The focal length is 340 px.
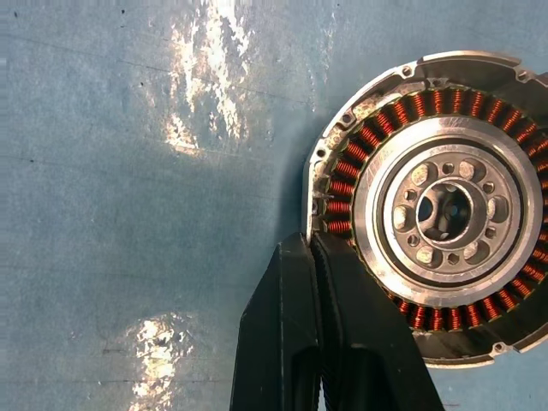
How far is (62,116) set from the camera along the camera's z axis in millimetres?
102

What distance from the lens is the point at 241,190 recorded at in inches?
4.59

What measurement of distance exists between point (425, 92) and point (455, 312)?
0.07 m

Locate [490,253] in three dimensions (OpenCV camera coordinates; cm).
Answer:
(7.1, 1.5, 10.9)

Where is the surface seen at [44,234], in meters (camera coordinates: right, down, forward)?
(-0.069, 0.009, 0.103)

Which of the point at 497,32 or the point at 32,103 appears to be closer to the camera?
the point at 32,103

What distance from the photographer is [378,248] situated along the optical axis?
107 millimetres

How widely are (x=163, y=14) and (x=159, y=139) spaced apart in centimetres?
4.0

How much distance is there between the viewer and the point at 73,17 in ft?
0.33

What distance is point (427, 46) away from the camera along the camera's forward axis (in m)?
0.13

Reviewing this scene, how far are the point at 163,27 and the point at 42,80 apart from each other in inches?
1.56

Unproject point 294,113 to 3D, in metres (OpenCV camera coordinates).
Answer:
(0.008, -0.032, 0.118)

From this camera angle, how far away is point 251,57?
114mm

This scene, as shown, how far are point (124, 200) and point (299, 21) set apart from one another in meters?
0.08

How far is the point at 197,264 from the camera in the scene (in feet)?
0.38

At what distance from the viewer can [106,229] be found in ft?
0.35

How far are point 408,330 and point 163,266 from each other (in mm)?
79

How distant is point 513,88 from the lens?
102mm

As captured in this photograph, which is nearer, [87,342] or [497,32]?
[87,342]

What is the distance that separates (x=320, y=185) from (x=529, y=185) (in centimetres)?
6.7
